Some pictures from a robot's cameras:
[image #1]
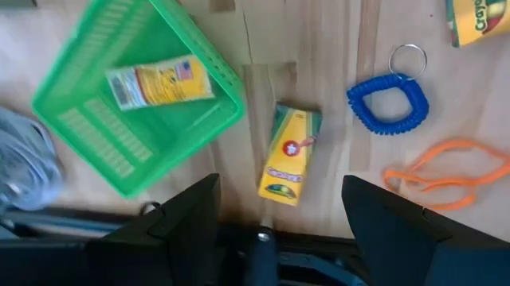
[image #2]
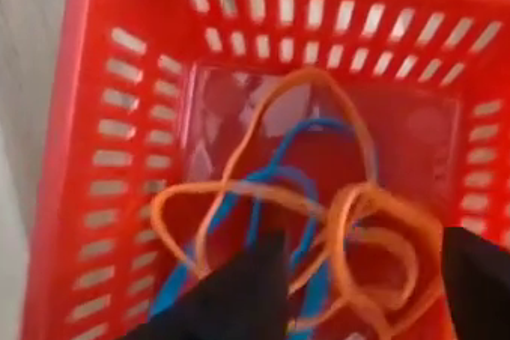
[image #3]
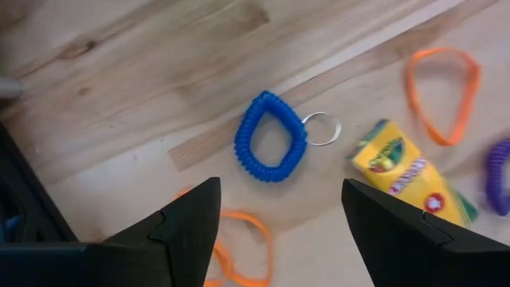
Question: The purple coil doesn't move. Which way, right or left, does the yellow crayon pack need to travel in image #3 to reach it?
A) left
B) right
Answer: B) right

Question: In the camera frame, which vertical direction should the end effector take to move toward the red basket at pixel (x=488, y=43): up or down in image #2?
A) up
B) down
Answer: A) up

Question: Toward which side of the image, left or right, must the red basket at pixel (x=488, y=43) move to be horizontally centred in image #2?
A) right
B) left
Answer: B) left

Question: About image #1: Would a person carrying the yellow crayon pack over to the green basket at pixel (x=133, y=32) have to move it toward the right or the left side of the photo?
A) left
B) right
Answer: A) left

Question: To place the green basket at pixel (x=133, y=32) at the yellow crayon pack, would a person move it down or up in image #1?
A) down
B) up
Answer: A) down

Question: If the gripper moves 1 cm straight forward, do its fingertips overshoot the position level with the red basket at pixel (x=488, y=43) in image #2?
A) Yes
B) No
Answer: B) No

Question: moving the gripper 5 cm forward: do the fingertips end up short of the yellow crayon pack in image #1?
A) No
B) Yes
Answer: B) Yes

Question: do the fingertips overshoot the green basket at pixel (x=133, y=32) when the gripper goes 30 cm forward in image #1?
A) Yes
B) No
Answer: A) Yes

